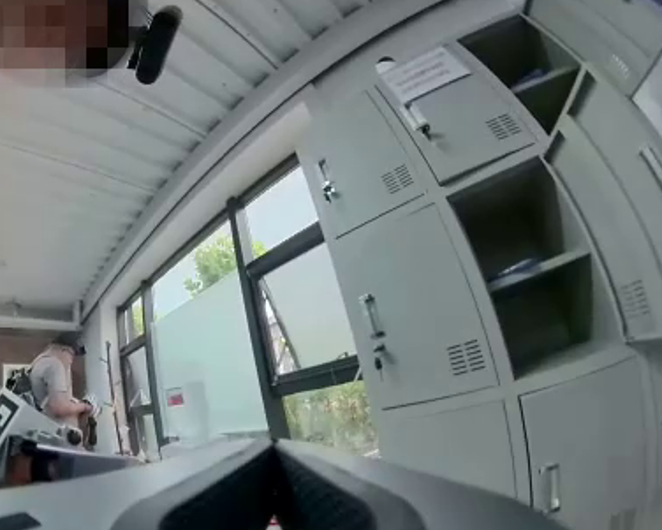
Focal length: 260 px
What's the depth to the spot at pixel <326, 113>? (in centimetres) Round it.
That's 87 centimetres.
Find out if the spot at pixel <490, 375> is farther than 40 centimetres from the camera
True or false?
true
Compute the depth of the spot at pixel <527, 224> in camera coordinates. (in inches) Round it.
About 33 inches.
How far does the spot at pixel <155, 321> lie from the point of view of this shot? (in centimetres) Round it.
About 260 centimetres from the camera.
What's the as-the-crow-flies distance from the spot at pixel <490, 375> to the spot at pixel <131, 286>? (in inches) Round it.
Somewhere around 144 inches.
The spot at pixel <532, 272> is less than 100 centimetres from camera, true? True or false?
true
